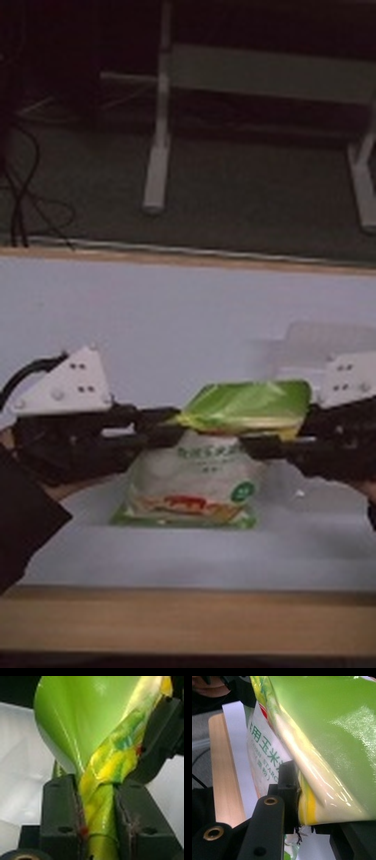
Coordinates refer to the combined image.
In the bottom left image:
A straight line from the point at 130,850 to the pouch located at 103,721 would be 6 cm long.
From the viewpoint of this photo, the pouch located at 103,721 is 12 cm away.
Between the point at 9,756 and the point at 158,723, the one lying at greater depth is the point at 9,756.
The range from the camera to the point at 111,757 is 11 cm.
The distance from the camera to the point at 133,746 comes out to 12 cm.
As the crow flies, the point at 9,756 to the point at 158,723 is 27 cm.
